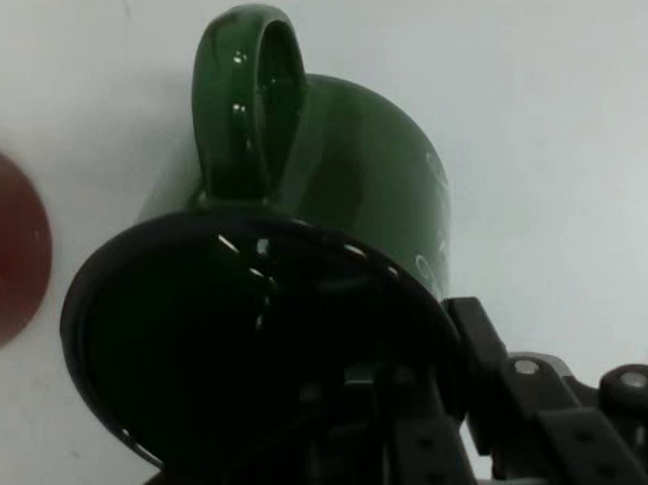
Compare the surface at (529, 164) with the surface at (318, 468): which one is closer to the camera?
[1] the surface at (529, 164)
[2] the surface at (318, 468)
Answer: 2
Pick the farther one: the surface at (321, 474) or the surface at (515, 160).
[1] the surface at (515, 160)
[2] the surface at (321, 474)
Answer: 1
In this picture, how far from the camera is the surface at (591, 101)?
[1] 424 millimetres
[2] 287 millimetres
[3] 132 millimetres
[4] 195 millimetres
Answer: 2
230 millimetres — is the surface at (347, 69) closer than that to the camera?
[1] Yes
[2] No
Answer: 2
